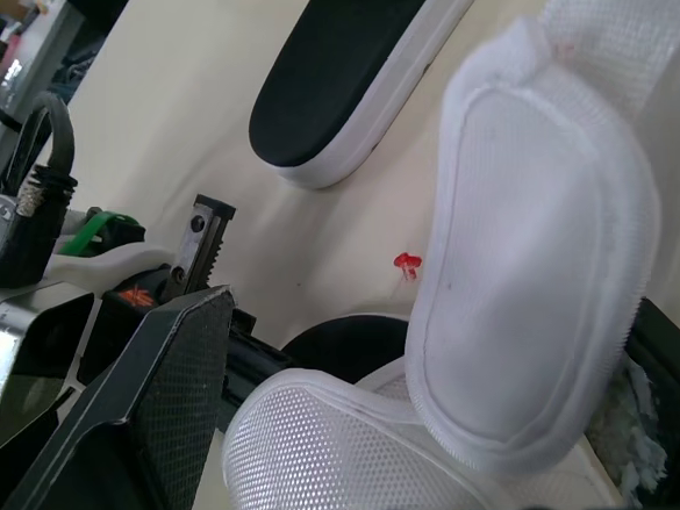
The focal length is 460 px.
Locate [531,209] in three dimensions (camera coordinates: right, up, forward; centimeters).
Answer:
(2.9, 0.7, 6.9)

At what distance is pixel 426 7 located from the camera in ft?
0.617

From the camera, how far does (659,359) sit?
61 millimetres

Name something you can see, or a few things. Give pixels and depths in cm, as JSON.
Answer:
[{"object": "raised strap", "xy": [535, 274], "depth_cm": 6.9}]

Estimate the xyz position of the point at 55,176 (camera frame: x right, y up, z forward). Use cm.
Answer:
(-7.7, 2.1, 12.3)

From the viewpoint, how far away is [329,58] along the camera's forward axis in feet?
0.696

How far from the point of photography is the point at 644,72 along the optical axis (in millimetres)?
62

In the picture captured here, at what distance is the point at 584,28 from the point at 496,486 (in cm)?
8.5

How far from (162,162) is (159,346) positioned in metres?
0.310

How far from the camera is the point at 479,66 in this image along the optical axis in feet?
0.241

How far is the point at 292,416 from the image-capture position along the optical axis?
11.5 cm

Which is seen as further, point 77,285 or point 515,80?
point 77,285

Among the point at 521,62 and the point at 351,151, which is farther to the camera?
the point at 351,151

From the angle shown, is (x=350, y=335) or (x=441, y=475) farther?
(x=350, y=335)

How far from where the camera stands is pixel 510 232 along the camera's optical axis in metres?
0.072

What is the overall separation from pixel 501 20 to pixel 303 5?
149 millimetres

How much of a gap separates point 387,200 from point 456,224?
0.348 ft

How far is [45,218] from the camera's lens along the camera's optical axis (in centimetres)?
12.8
